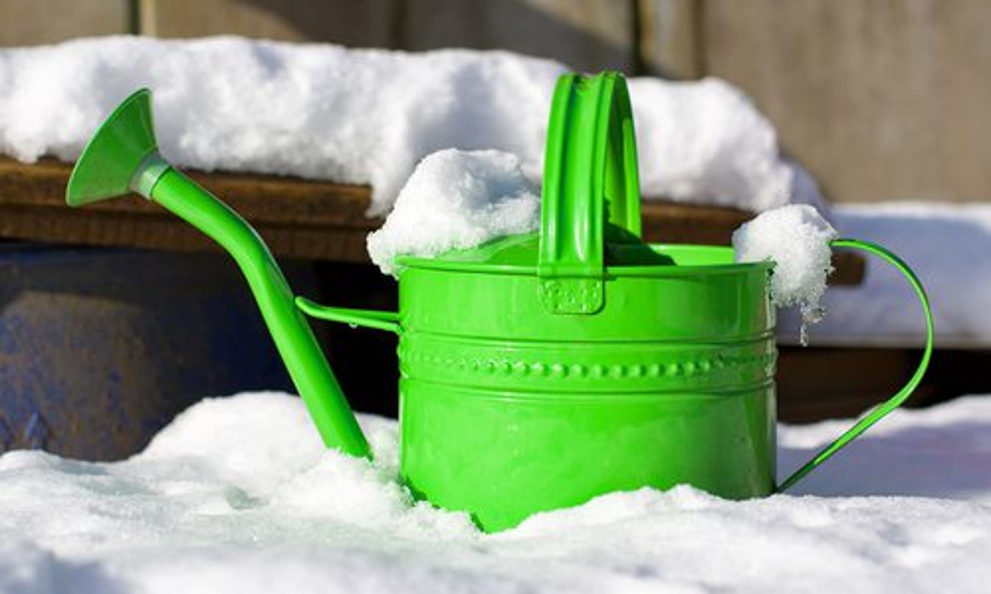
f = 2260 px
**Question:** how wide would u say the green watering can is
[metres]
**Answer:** approximately 0.208 m

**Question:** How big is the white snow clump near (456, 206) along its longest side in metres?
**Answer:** approximately 0.078 m

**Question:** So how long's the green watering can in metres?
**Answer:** approximately 0.373 m

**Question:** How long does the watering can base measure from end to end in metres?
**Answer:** approximately 0.166 m

